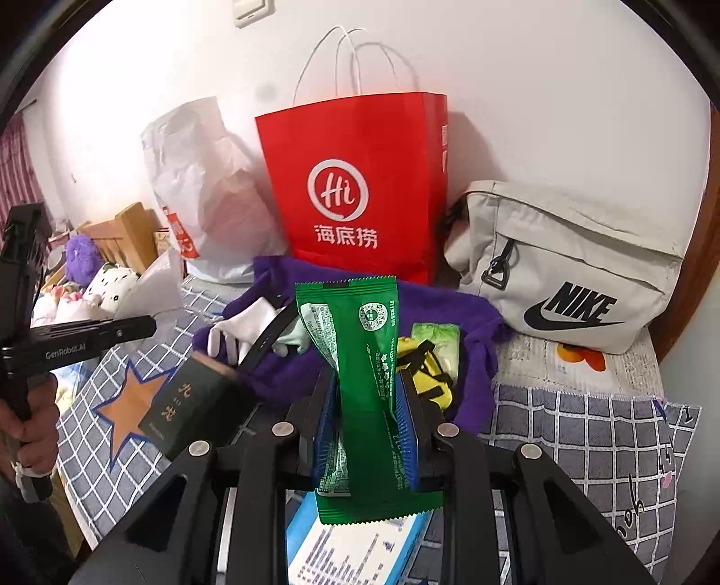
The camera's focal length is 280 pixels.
Q1. So how far away from us is the green snack packet at 364,351 in this picture?
A1. 113 millimeters

Q2. Is the distance from the camera to the dark green box at 188,404 greater than the distance to the cloth at 476,315? Return a boolean.
A2. false

Q3. Between the surface at 161,204 and the surface at 528,396, which is further from where the shot was taken?
A3. the surface at 161,204

Q4. How far is the surface at 528,276 from me, looking through this camera?
A4. 279 millimeters

Q5. What's the range from the camera to the surface at 363,406?
A5. 104 millimeters

Q6. I'm checking: the surface at 494,366 further than 510 millimeters from the camera? Return a boolean.
A6. false

Q7. Find which of the surface at 245,164 and the surface at 558,365 lies farther from the camera.
A7. the surface at 245,164

